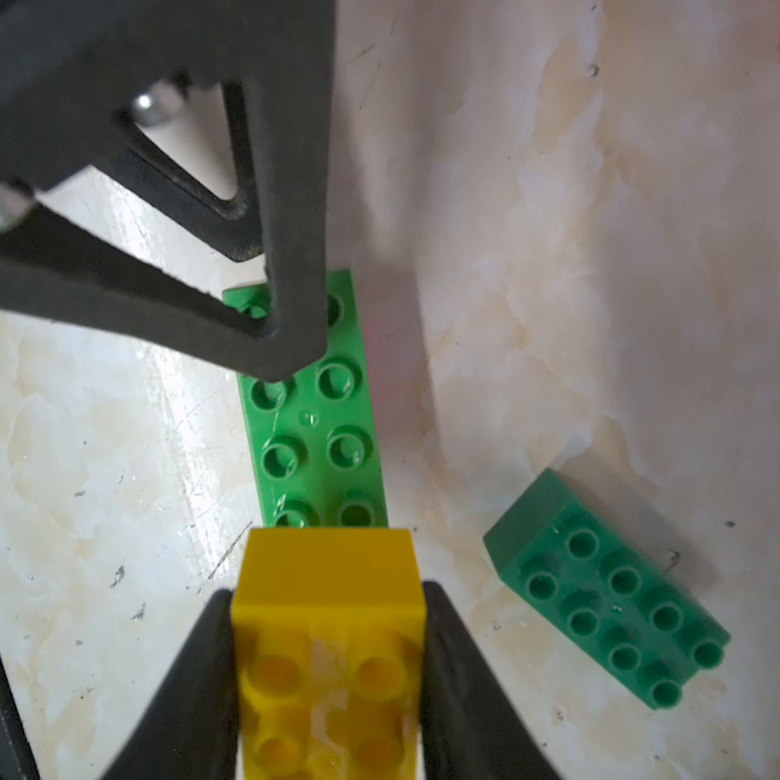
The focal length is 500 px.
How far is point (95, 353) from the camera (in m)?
0.161
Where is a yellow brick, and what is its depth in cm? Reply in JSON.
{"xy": [329, 610], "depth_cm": 8.2}
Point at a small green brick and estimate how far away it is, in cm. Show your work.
Position in the image: (558, 554)
Endpoints: (567, 637), (641, 556)
Size in the image = √((641 - 567)² + (637 - 556)²) = 110 px
Physical size ≈ 3.0 cm
Depth = focal length · physical size / size in the image = 500 · 3.0 / 110 = 13.6 cm
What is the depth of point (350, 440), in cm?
12.3
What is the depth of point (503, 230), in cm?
15.1
